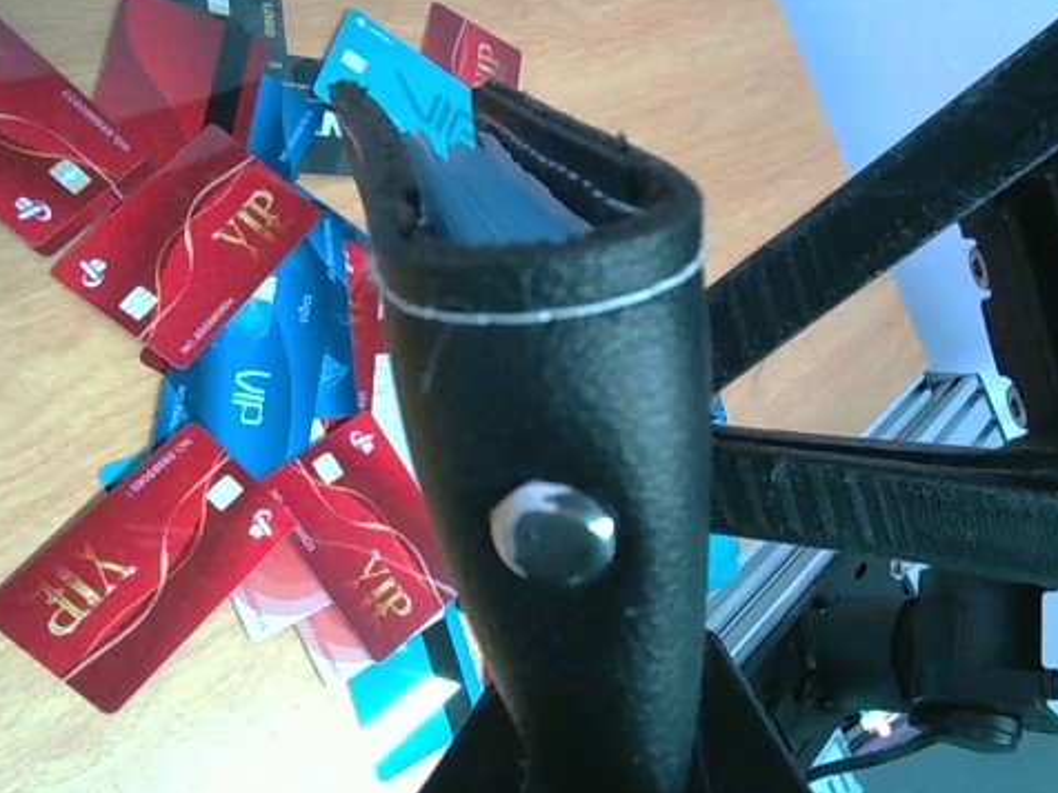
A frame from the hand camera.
After exchanging the two side halves of this picture, would the left half contain the red VIP card seen at (198, 241)?
No.

After turning the picture upside down, would the red VIP card seen at (198, 241) end up nearer the bottom edge than the blue card seen at (287, 118)?
No.

With a gradient filter shading the upper part of the frame, which of the blue card seen at (287, 118) or the red VIP card seen at (198, 241) receives heavier shading?
The blue card.

